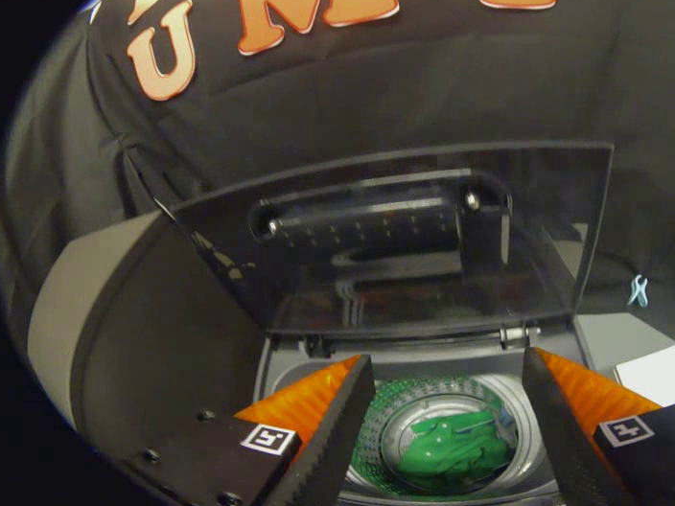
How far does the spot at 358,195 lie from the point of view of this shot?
0.214 m
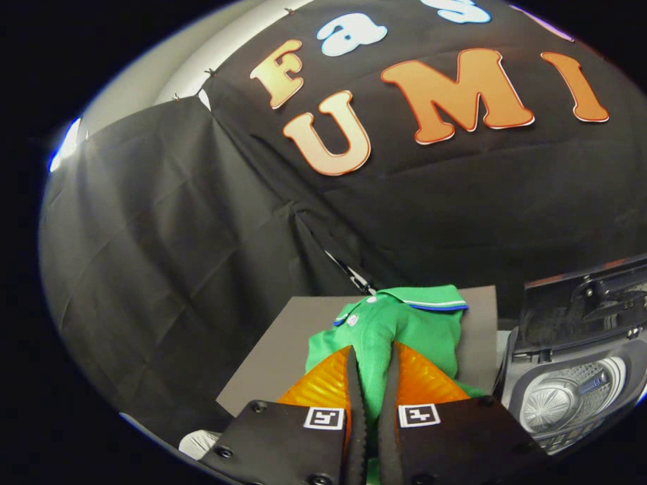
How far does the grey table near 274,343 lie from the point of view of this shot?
0.379 m
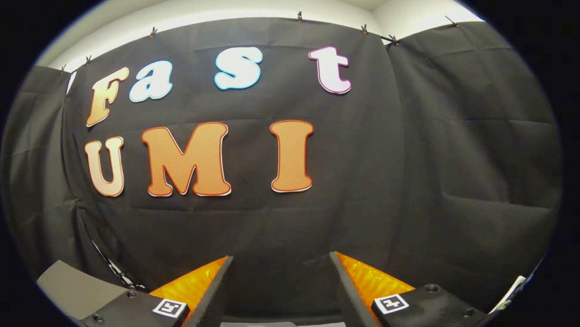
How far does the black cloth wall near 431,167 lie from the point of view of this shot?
0.734 m
